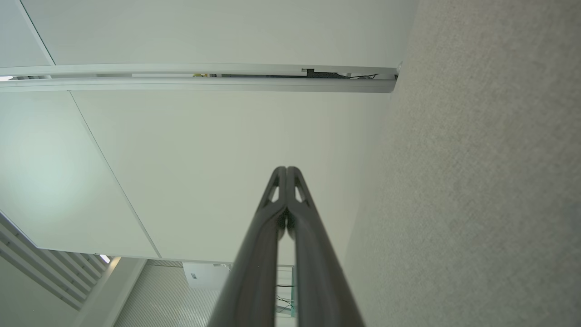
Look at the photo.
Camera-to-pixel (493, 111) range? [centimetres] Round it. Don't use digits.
Fifteen centimetres.
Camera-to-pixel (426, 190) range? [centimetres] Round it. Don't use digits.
Twenty-three centimetres.
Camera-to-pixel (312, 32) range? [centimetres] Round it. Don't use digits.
Fifty-eight centimetres.
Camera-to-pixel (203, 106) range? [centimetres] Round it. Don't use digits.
Seventy-three centimetres.
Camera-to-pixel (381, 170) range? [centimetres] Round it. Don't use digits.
Thirty-eight centimetres.
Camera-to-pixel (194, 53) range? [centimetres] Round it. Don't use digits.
Sixty-four centimetres.
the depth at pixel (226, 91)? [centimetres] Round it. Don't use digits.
Seventy centimetres.
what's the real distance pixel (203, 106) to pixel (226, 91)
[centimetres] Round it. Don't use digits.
Ten centimetres.
